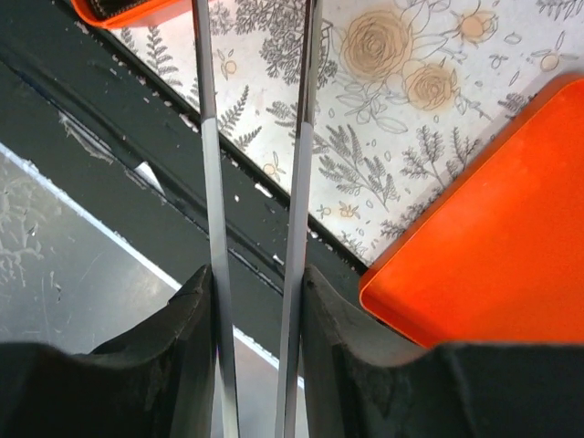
Q: Need depth of the spot at <187, 119> from the camera.
A: ~27.3 centimeters
Q: How far back from the lens is the spot at <130, 64>?
A: ~26.7 centimeters
Q: Depth comparison between the spot at <234, 297> and the spot at <510, 208>: which is farther?
A: the spot at <234, 297>
Q: Find the distance between the spot at <352, 326> and the camera.
A: ~8.7 centimeters
Q: Which sits closer to the camera, the spot at <151, 328> or the spot at <554, 281>, in this frame?
A: the spot at <151, 328>
